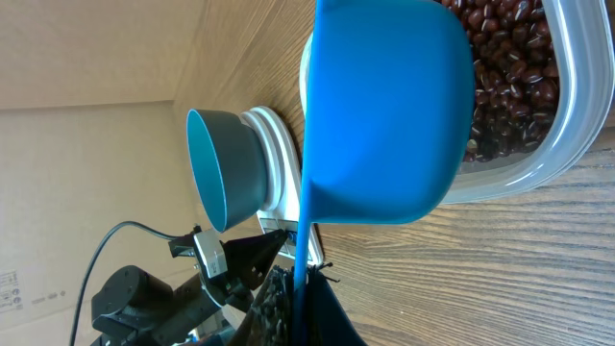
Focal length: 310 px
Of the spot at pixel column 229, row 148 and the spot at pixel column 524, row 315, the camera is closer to the spot at pixel column 524, row 315.
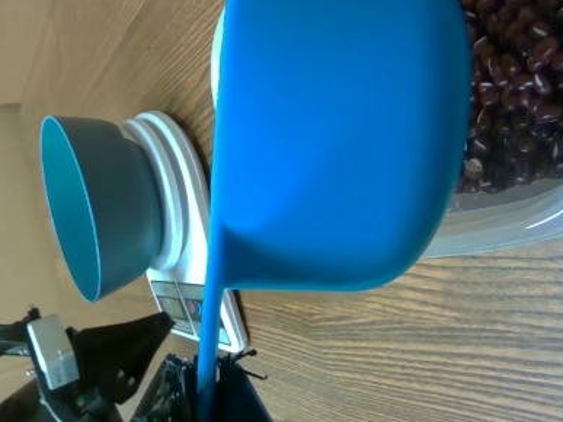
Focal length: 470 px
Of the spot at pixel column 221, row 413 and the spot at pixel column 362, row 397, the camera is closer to the spot at pixel column 221, row 413.
